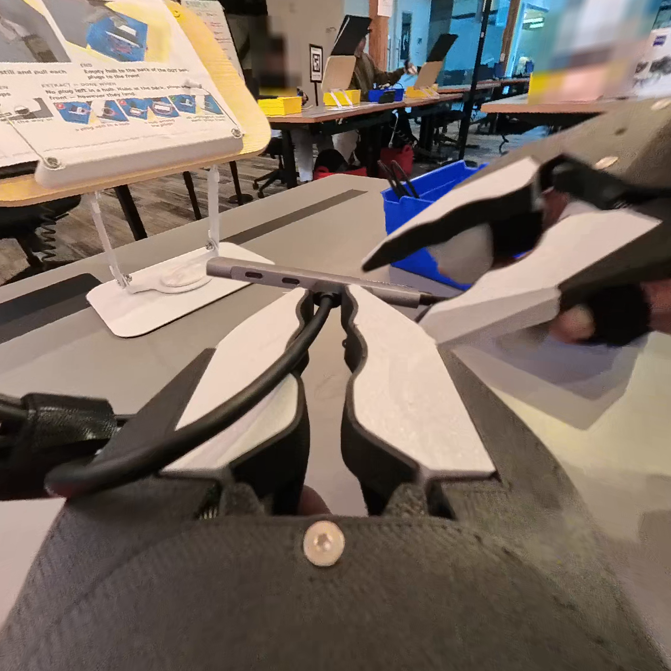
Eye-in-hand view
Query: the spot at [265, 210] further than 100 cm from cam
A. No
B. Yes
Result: A
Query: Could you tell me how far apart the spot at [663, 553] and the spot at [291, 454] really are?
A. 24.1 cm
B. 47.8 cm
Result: A
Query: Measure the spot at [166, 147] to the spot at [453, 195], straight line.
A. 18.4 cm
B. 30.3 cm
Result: B
